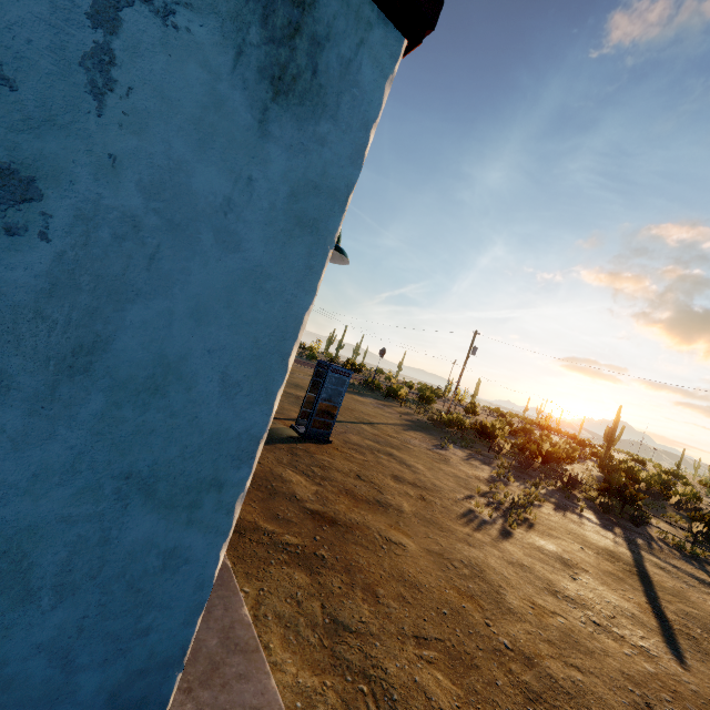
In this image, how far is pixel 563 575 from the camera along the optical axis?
8352mm

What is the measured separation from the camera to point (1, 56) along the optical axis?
3.68ft

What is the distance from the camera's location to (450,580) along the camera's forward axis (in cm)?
632

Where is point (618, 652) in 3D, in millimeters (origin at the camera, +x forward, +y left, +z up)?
(5879, -4363, -4933)

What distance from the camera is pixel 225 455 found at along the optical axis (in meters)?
1.75

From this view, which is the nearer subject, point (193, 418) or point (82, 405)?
point (82, 405)

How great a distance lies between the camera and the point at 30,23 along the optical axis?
3.76ft

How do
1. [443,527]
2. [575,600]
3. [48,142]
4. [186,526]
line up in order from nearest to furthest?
[48,142] < [186,526] < [575,600] < [443,527]

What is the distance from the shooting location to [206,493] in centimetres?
173

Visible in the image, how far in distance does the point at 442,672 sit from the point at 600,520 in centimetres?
1514

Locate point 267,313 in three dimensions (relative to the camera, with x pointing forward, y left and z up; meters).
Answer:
(1.74, 0.43, 0.20)

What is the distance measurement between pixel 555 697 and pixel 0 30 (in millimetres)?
7120

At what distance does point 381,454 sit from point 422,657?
955 cm

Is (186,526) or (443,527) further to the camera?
(443,527)

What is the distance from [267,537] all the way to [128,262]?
216 inches

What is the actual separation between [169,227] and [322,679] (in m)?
4.41

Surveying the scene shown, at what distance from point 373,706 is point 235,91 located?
198 inches

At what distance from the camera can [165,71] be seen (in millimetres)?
1354

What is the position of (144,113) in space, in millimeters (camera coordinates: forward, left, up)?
(1342, 795, 912)

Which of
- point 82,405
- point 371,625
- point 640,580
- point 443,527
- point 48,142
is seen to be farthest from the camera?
point 640,580

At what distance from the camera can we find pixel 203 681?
3.13m

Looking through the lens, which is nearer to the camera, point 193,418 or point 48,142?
point 48,142

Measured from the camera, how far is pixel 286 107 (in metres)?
1.61
